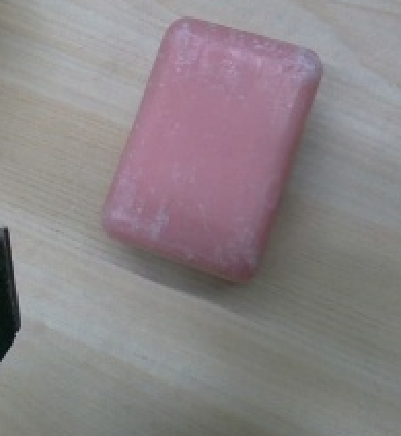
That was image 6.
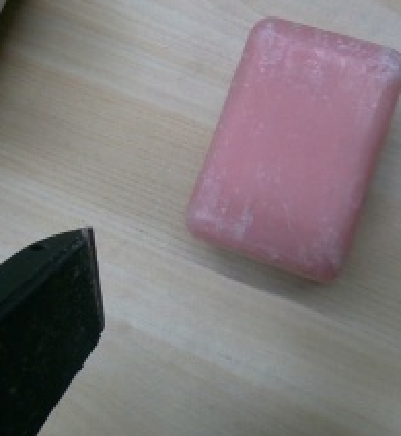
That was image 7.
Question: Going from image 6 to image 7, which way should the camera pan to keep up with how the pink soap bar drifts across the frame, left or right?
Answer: right

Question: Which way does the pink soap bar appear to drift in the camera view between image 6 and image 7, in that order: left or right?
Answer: right

